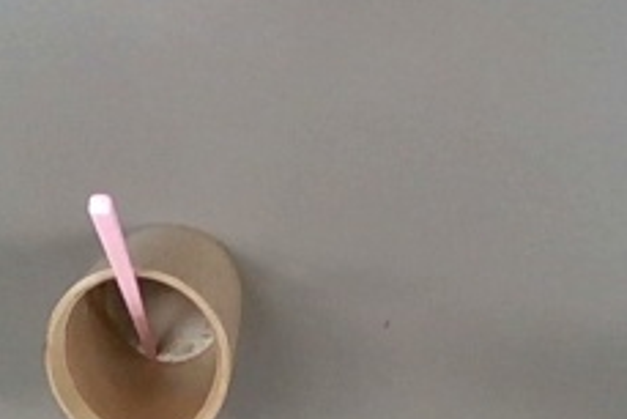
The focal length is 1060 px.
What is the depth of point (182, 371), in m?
0.548
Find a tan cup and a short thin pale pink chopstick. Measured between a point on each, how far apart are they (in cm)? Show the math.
Tan cup: at (130, 401), depth ≈ 49.5 cm
Short thin pale pink chopstick: at (105, 217), depth ≈ 36.5 cm
Offset across the image ≈ 8.9 cm
Depth offset = 49.5 − 36.5 = 13.0 cm
Straight-line distance = √(offset across the image² + depth offset²) = √(8.9² + 13.0²) = 15.8 cm
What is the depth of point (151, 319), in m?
0.558
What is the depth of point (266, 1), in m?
0.545
